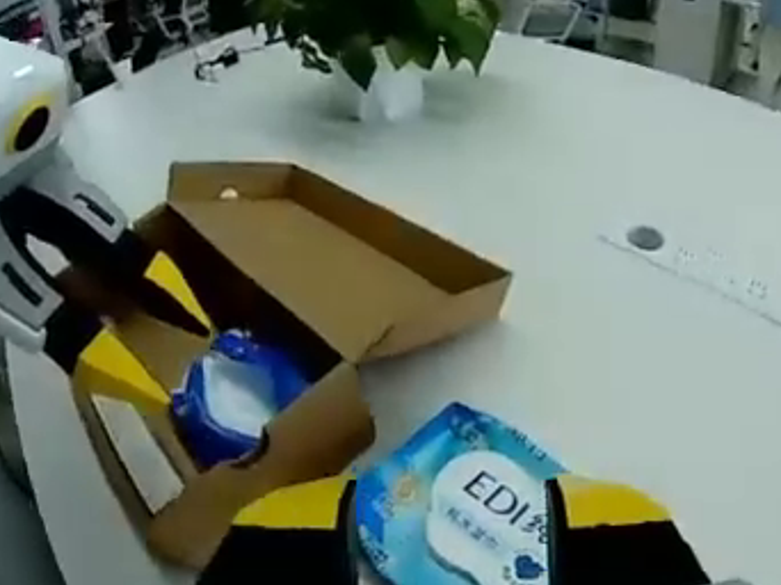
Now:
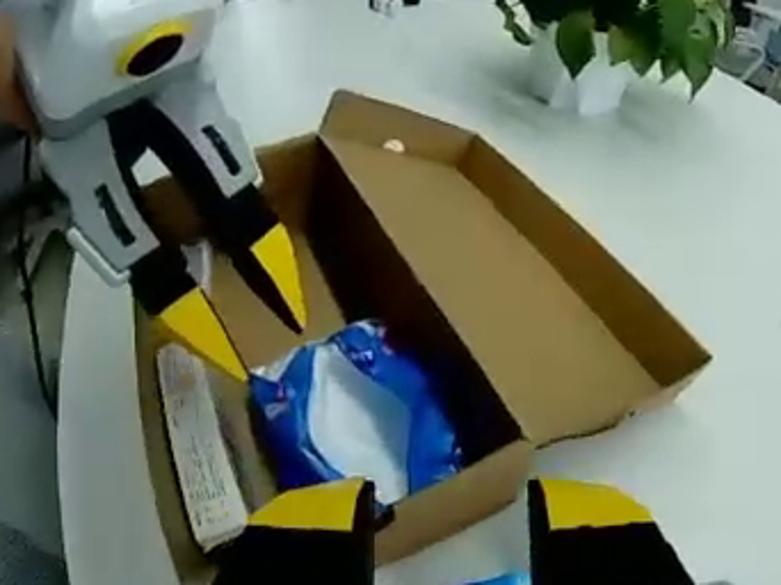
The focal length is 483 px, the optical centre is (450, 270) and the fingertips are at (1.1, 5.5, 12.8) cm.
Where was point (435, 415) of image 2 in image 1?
[291, 371]
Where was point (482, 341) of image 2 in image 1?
[308, 309]
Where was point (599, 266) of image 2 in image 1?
[404, 233]
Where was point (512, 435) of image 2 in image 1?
[337, 362]
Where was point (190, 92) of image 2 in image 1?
[56, 173]
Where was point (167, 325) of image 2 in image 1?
[89, 364]
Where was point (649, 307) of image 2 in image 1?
[446, 249]
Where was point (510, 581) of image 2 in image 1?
[378, 472]
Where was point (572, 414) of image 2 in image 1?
[384, 339]
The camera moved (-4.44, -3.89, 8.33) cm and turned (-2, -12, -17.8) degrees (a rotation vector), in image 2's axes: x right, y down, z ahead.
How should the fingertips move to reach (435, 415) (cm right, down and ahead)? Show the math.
Same point in image 1: (291, 371)
Lens distortion: small
With the camera's turn undone = (291, 371) rotated by (2, 12, 17.8) degrees = (377, 314)
Shift in y = 314 - 415 = -101 px
Pixels from centre = 314 - 270 = 44 px
Depth = (focal length * move down - pixels from centre * move ahead) / shift = (483 * (-3.89) - 44 * 8.33) / (-101) = (-1878.87 - 366.52) / (-101) = -2245.39 / (-101) = 22.2 cm
Right of the camera: about -0.7 cm
Down from the camera: about 7.0 cm
Offset = (right, down, depth) - fingertips = (-0.7, 7.0, 22.2) - (1.1, 5.5, 12.8) = (-1.8, 1.5, 9.4) cm
Between the fingers? no
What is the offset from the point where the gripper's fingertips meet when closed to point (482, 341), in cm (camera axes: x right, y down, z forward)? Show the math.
Same point in image 1: (308, 309)
Lens distortion: small
With the camera's turn undone = (308, 309) rotated by (2, 12, 17.8) degrees = (409, 263)
Shift in y = 263 - 341 = -78 px
Pixels from centre = 263 - 270 = -7 px
Depth = (focal length * move down - pixels from centre * move ahead) / shift = (483 * (-3.89) - (-7) * 8.33) / (-78) = (-1878.87 - (-58.31)) / (-78) = -1820.56 / (-78) = 23.3 cm
Right of the camera = (x - centre x) * depth / focal length = (482 - 450) * 23.3 / 483 = 1.5 cm
Down from the camera = (y - centre y) * depth / focal length = (341 - 270) * 23.3 / 483 = 3.4 cm
Offset = (right, down, depth) - fingertips = (1.5, 3.4, 23.3) - (1.1, 5.5, 12.8) = (0.4, -2.1, 10.5) cm
Between the fingers? no
